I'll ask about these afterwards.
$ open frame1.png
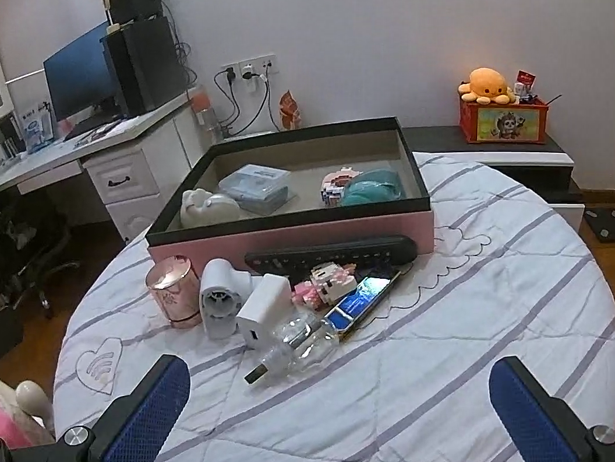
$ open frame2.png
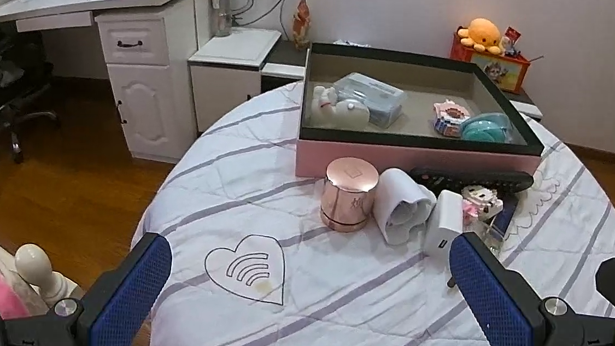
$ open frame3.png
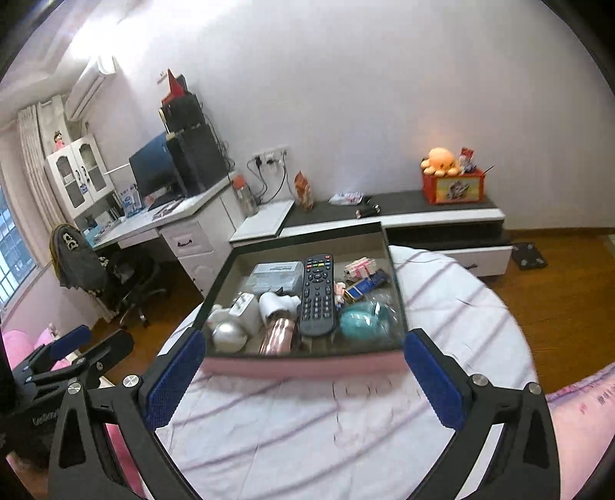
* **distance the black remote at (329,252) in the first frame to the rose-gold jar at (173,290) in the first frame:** 5.3 in.
